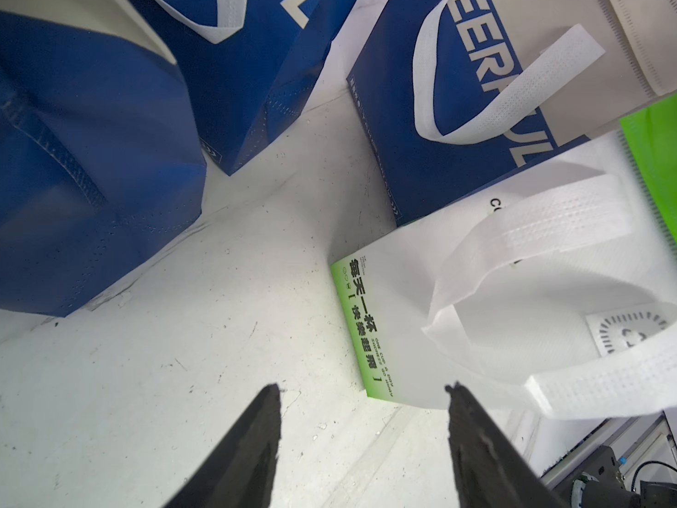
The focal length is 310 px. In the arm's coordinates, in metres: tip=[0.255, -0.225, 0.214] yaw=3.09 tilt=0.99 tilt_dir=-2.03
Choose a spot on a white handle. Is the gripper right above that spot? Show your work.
White handle: pixel (575, 51)
Going straight down, the gripper lands at: (243, 384)
Offset right in the image ≈ 0.135 m
Offset up in the image ≈ 0.187 m
Image right, in the arm's axes = (cos(yaw), sin(yaw)) = (cos(3.09), sin(3.09)) = (-0.999, 0.052)
Image up, in the arm's axes = (-sin(yaw), cos(yaw)) = (-0.052, -0.999)
Move = offset right × image right + offset up × image up = 0.135 × (-0.999, 0.052) + 0.187 × (-0.052, -0.999) = (-0.145, -0.180) m
Goal = tip + move = (0.255, -0.225) + (-0.145, -0.180) = (0.110, -0.405) m
Distance to move = √((-0.145)² + (-0.180)²) = 0.231 m
Lined up (within 0.02 m)? 0.231 ≥ 0.02, so no
